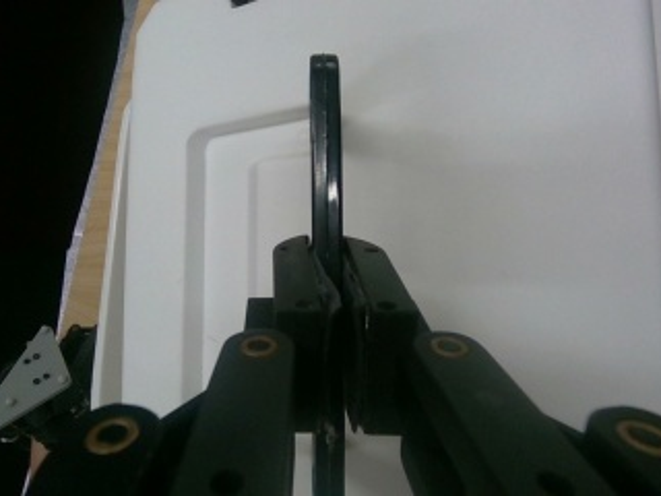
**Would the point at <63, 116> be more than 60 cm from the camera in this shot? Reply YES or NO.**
YES.

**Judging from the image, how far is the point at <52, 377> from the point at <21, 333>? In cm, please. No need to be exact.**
Approximately 97 cm.

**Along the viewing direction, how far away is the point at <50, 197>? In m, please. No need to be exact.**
Approximately 1.09 m.

